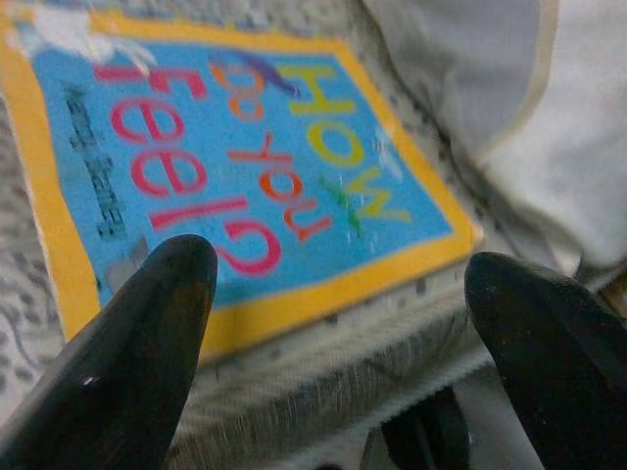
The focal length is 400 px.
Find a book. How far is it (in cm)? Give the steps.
Pixel: (258, 142)
Endpoints: (25, 169), (471, 221)
Size in pixels = sqrt((471 - 25)**2 + (221 - 169)**2) = 449 px
Physical size ~ 19.4 cm
Distance = focal length * physical size / size in pixels = 400 * 19.4 / 449 = 17.3 cm
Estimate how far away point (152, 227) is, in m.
0.14
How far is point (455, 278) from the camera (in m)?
0.19
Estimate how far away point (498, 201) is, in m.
0.21
